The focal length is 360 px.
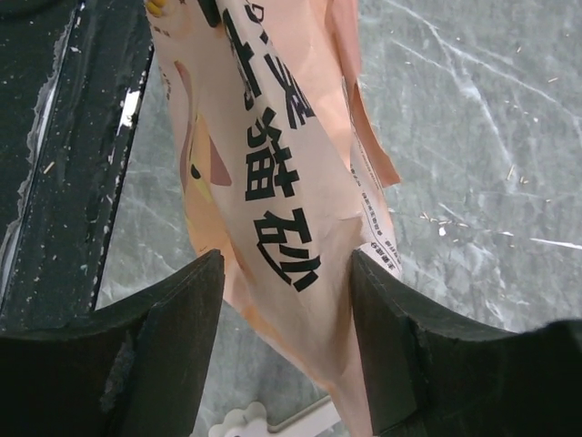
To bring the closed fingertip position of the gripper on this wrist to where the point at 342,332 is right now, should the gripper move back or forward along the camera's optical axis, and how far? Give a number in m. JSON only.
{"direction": "back", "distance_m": 0.021}

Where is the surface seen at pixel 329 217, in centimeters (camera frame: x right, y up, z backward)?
(1.0, 0.0, -11.8)

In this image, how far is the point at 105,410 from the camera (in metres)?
0.064

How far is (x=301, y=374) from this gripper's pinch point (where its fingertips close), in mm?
161

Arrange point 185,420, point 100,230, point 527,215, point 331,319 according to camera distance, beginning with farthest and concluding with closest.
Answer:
point 527,215 > point 100,230 > point 331,319 > point 185,420

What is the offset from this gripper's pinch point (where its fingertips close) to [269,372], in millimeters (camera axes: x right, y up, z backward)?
(-16, -101, -122)

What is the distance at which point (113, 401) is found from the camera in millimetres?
64

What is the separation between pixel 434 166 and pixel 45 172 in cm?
30.4

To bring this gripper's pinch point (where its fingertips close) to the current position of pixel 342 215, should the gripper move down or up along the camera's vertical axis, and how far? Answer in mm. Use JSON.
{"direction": "up", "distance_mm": 19}

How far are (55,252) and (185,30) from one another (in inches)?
8.10

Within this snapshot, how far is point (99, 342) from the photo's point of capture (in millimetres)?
60

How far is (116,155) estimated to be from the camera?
0.899 ft

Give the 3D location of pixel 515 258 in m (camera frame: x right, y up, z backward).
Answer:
(0.179, -0.034, -0.292)

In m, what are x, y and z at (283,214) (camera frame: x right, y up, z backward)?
(-0.005, 0.001, -0.115)

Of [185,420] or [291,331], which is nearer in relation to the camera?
[185,420]

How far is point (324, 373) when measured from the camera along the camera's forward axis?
0.433 ft

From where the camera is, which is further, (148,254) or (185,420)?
(148,254)

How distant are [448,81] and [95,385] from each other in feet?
1.057

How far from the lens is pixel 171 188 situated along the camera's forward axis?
27.6 centimetres

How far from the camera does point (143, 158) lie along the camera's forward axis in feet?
0.905

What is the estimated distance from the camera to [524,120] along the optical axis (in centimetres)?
30.1

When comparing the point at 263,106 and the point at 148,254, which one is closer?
the point at 263,106

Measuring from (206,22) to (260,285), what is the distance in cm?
9.9

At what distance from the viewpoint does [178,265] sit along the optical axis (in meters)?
0.272

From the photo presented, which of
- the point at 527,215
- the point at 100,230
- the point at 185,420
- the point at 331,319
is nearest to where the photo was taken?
the point at 185,420

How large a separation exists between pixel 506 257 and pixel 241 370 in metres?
0.231

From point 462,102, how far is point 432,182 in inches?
2.91
